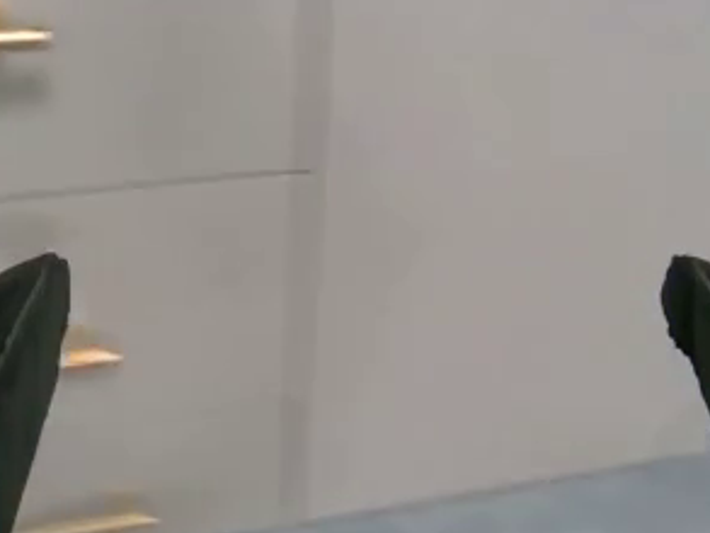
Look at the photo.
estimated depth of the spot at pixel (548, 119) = 56.1 centimeters
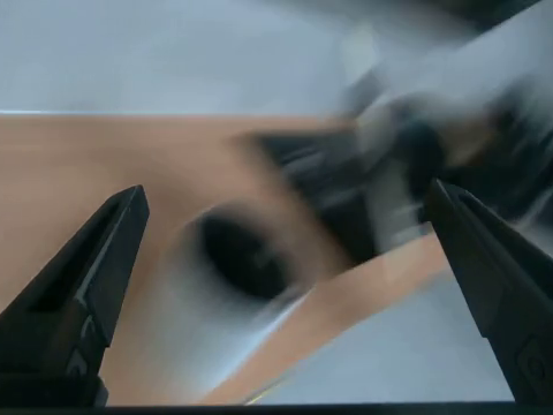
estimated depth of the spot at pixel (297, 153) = 89.2 centimeters
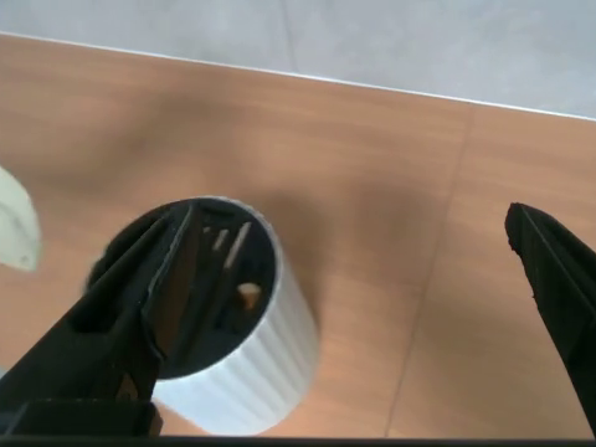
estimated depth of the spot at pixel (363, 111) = 65.8 centimeters
